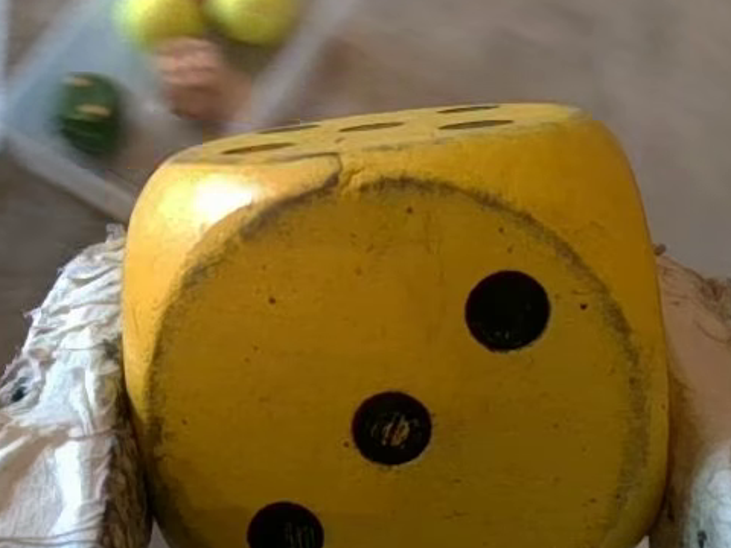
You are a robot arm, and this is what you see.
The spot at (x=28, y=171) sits 838mm from the camera.
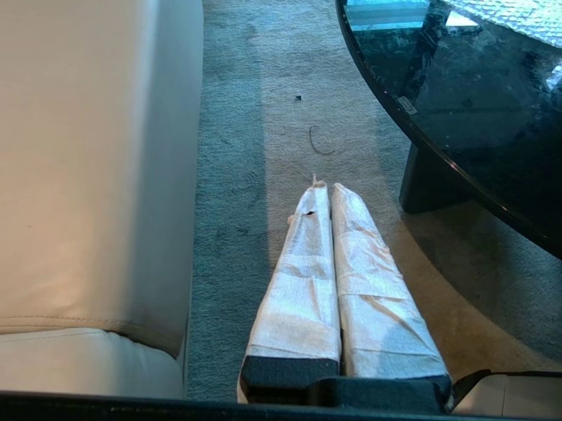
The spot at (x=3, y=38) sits 457mm from the camera.
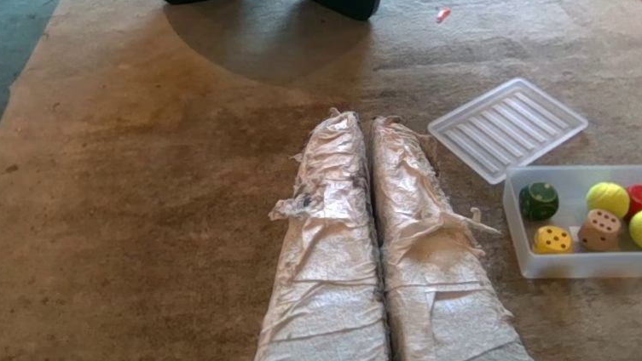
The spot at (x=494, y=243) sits 938mm from the camera.
